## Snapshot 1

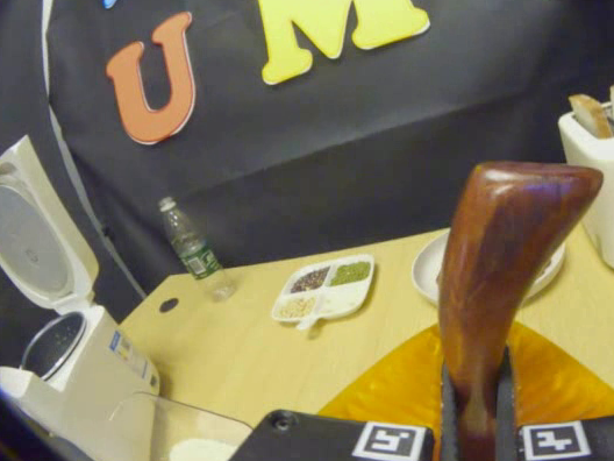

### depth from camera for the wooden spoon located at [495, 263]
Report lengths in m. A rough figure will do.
0.07 metres

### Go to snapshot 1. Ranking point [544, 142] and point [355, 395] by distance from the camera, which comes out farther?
point [544, 142]

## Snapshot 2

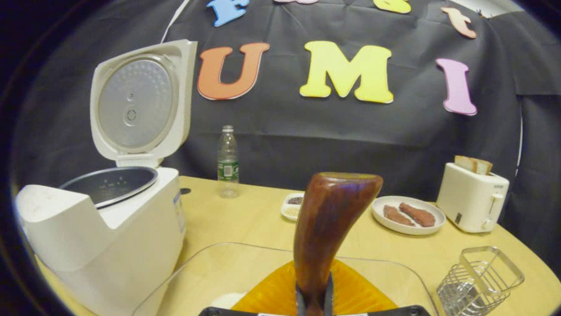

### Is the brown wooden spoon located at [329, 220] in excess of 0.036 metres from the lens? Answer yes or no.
yes

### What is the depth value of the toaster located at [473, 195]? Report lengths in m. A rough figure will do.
0.31 metres

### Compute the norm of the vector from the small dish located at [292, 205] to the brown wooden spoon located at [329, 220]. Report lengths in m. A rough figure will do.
0.45 metres

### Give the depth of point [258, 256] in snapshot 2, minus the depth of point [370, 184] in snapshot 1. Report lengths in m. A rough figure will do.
-0.43 metres

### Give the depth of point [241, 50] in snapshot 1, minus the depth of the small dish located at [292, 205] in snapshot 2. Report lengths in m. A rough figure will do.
0.22 metres

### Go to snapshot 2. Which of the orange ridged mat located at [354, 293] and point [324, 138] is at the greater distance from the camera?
point [324, 138]

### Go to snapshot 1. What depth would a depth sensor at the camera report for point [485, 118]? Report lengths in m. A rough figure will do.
0.59 metres

